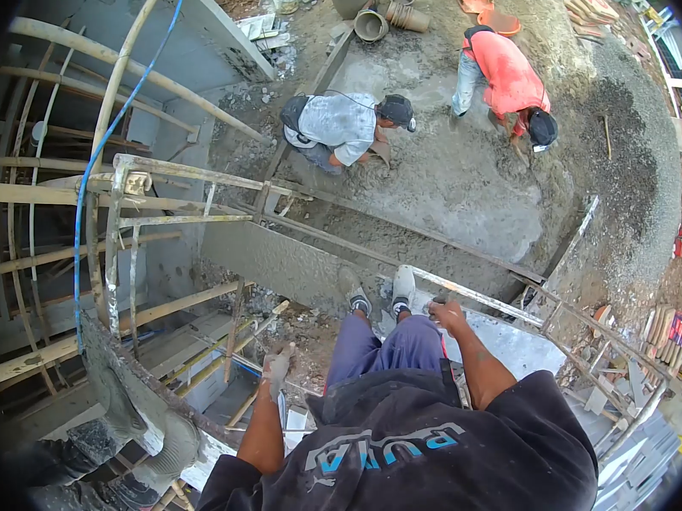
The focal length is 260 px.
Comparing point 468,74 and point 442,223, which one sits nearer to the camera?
point 468,74

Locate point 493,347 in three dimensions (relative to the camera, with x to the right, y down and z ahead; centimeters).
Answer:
(85.3, 52.2, 122.7)

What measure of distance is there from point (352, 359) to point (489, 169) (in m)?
1.967

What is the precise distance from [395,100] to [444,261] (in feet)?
4.584

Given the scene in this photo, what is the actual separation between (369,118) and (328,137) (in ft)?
0.819

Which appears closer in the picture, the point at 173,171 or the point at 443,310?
the point at 443,310

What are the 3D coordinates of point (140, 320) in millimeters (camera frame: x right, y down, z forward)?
(-1079, 356, 1074)

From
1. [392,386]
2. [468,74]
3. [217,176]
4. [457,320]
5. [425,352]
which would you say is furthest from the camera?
[468,74]

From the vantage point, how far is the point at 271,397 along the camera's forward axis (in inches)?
19.07

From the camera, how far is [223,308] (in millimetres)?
2718

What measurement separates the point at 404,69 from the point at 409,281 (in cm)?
181.4

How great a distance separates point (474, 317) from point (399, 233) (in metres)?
1.067

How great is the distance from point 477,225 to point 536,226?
1.992ft

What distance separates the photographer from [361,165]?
189.5cm

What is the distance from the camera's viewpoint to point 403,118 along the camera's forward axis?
1.209 meters

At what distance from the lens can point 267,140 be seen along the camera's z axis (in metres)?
2.284

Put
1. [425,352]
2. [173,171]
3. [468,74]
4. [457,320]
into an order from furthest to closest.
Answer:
[468,74], [173,171], [425,352], [457,320]

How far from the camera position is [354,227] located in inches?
87.40

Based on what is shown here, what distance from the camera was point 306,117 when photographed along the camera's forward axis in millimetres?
1338

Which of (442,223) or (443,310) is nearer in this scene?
(443,310)

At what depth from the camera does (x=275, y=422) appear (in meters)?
0.434

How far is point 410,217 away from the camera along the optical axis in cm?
193.6

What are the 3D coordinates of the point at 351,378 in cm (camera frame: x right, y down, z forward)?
(2.6, 29.7, 58.5)
